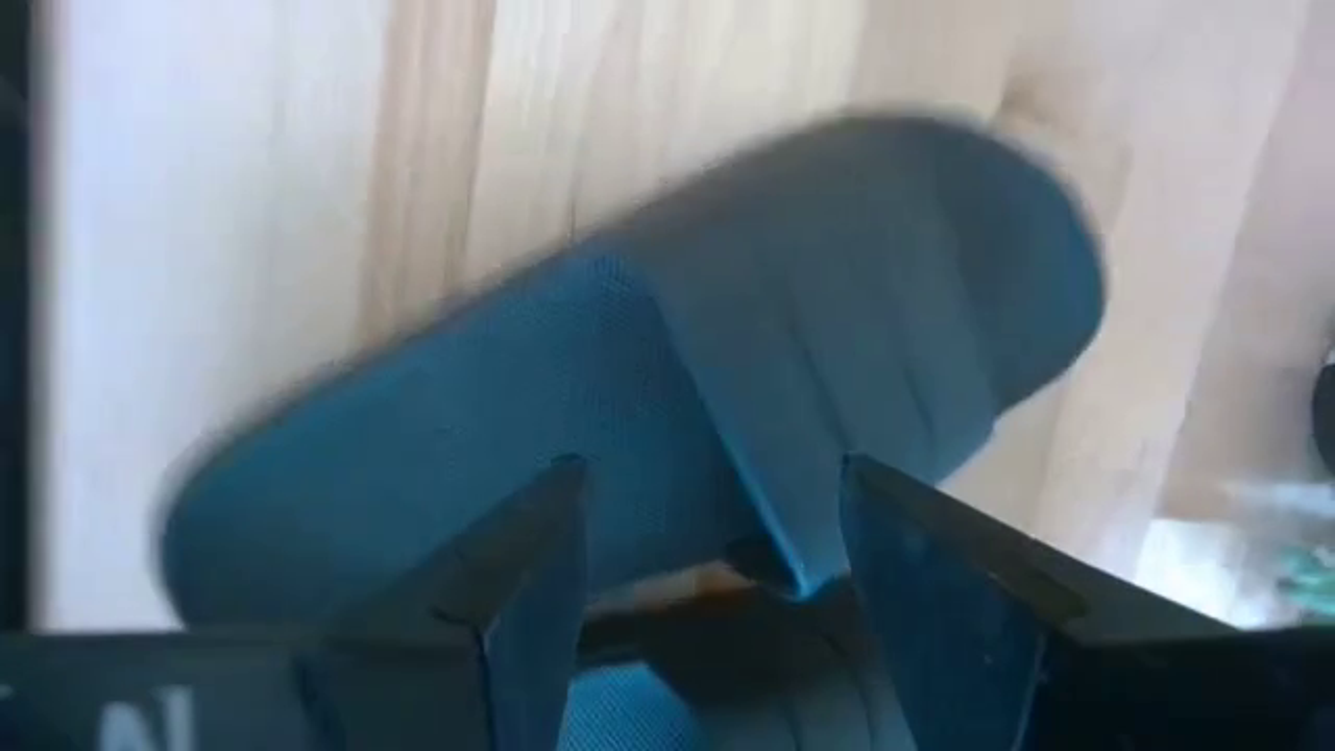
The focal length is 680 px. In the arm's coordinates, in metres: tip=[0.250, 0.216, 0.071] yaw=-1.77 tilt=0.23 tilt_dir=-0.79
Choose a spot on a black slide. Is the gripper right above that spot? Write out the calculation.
Black slide: at (628, 376)
Where the gripper would land: (681, 413)
Gap right in the picture ≈ -0.012 m
Gap up in the picture ≈ 0.009 m
Picture right, in the arm's axes = (cos(yaw), sin(yaw)) = (cos(-1.77), sin(-1.77)) = (-0.198, -0.980)
Picture up, in the arm's axes = (-sin(yaw), cos(yaw)) = (0.980, -0.198)
Move = gap right × picture right + gap up × picture up = -0.012 × (-0.198, -0.980) + 0.009 × (0.980, -0.198) = (0.011, 0.010) m
New position = tip + move = (0.250, 0.216) + (0.011, 0.010) = (0.261, 0.226) m
Length of the move = √(0.011² + 0.010²) = 0.015 m
Lined up (within 0.02 m)? 0.015 < 0.02, so yes
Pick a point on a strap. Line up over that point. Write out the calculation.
Strap: at (804, 376)
Where the gripper would land: (681, 413)
Gap right in the picture ≈ 0.021 m
Gap up in the picture ≈ 0.013 m
Picture right, in the arm's axes = (cos(yaw), sin(yaw)) = (cos(-1.77), sin(-1.77)) = (-0.198, -0.980)
Picture up, in the arm's axes = (-sin(yaw), cos(yaw)) = (0.980, -0.198)
Move = gap right × picture right + gap up × picture up = 0.021 × (-0.198, -0.980) + 0.013 × (0.980, -0.198) = (0.009, -0.023) m
New position = tip + move = (0.250, 0.216) + (0.009, -0.023) = (0.259, 0.193) m
Length of the move = √(0.009² + (-0.023)²) = 0.025 m
Lined up before moving (within 0.02 m)? 0.025 ≥ 0.02, so no
